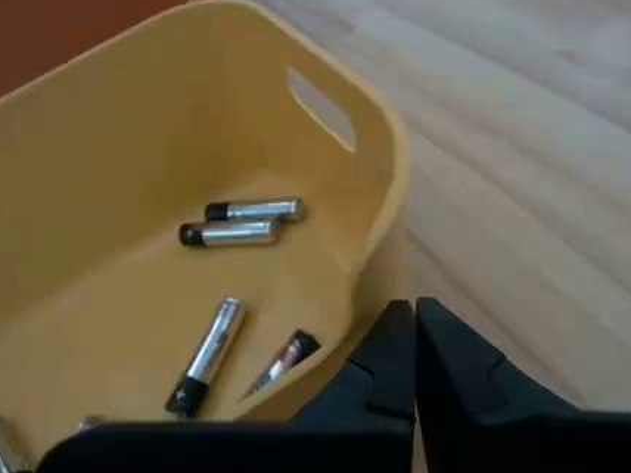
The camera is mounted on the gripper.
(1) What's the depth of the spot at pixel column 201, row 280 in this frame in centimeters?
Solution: about 19 centimeters
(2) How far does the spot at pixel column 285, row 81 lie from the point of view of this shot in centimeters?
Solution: about 17 centimeters
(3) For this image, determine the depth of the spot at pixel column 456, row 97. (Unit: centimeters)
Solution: about 23 centimeters
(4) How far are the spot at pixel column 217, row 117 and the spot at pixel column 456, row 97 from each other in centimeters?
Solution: about 11 centimeters
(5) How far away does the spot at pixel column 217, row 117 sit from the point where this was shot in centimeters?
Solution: about 19 centimeters
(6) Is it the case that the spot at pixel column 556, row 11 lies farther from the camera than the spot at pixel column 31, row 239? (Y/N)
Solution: Y
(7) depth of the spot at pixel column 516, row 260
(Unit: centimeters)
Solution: about 16 centimeters
